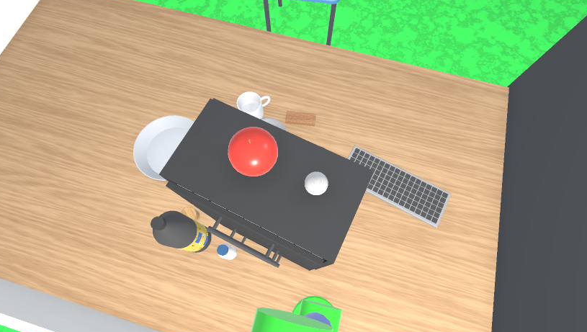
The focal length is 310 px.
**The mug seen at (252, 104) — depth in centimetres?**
Somewhere near 116.4 centimetres.

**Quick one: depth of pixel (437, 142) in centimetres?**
111.2 centimetres or so.

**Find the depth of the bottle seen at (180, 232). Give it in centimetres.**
The depth is 76.7 centimetres.

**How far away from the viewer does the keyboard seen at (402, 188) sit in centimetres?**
Depth: 104.1 centimetres.

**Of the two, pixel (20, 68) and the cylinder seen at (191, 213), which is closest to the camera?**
Pretty sure it's the cylinder seen at (191, 213).

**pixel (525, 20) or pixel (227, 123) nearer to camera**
Going with pixel (227, 123).

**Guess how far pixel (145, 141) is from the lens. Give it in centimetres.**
Around 109.9 centimetres.

